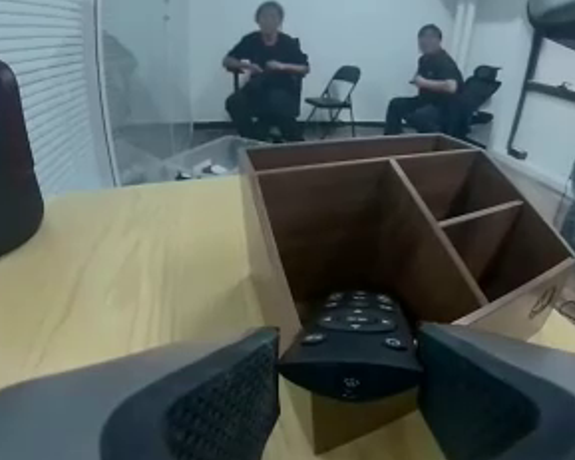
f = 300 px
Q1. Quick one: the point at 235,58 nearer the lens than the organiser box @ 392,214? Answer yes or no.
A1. No

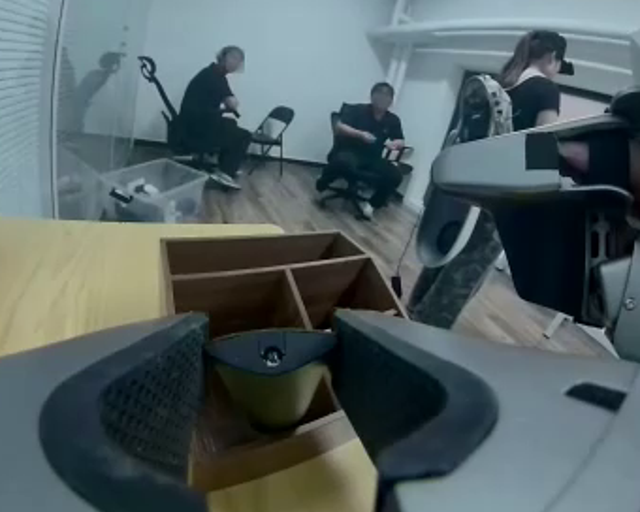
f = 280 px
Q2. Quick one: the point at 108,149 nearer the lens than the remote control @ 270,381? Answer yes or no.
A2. No

